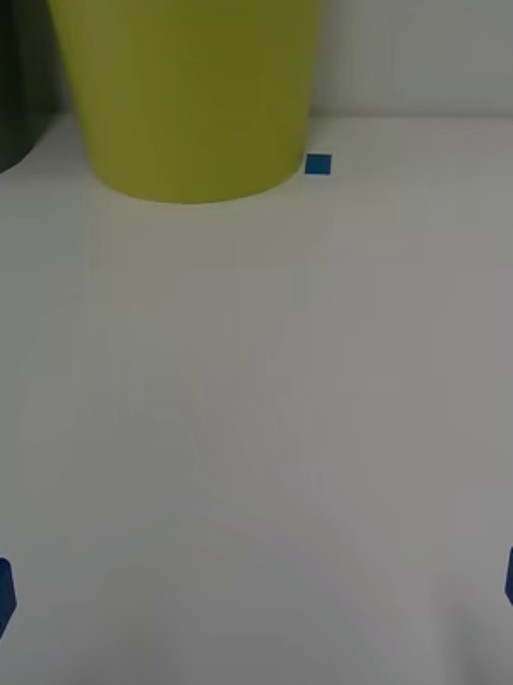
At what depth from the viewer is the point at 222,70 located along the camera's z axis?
1.303 ft

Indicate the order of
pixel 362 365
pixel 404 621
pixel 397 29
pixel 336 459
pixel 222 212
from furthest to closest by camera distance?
pixel 397 29 > pixel 222 212 > pixel 362 365 > pixel 336 459 > pixel 404 621

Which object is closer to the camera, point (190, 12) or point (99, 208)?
point (190, 12)

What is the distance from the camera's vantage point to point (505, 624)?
0.685 feet

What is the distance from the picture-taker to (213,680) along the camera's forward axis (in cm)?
19.5

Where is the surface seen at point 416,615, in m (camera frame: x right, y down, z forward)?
(0.052, 0.088, 0.211)

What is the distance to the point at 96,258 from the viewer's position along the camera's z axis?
39.7 cm

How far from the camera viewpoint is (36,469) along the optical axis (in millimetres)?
263

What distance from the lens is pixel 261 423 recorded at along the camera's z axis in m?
0.284

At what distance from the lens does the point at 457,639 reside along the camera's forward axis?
8.06 inches

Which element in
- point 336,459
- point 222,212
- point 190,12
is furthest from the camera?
point 222,212

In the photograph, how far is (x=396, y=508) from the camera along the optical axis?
9.72 inches

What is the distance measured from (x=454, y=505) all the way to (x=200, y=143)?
279 mm

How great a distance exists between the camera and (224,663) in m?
0.199

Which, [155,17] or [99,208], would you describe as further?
[99,208]

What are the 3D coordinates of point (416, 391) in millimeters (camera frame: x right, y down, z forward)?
(72, 22, 300)

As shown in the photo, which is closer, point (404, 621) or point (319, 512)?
point (404, 621)

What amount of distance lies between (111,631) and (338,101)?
1.605 feet

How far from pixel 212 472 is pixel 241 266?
0.157 metres

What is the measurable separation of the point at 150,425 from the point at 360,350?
107mm

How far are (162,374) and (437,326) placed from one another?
0.456 ft

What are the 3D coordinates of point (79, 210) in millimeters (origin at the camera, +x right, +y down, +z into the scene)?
(-117, -87, 448)

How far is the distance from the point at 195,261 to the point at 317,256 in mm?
71
